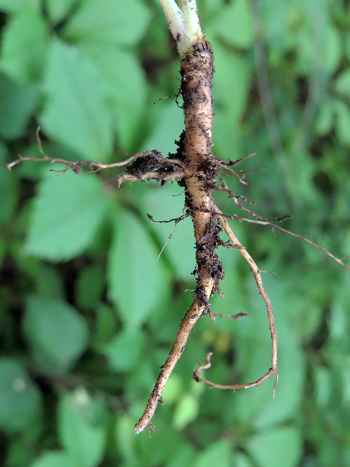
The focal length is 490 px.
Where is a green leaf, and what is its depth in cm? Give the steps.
Pixel: (77, 103)
Endpoints: (57, 40), (93, 159)
Size in pixels = √((93 − 57)² + (159 − 40)²) = 124 px
Physical size ≈ 6.5 cm
Distance from the camera = focal length × physical size / size in pixels = 490 × 6.5 / 124 = 25.7 cm
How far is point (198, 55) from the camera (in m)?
0.158
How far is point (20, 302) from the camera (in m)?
0.340
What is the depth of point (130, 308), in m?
0.267
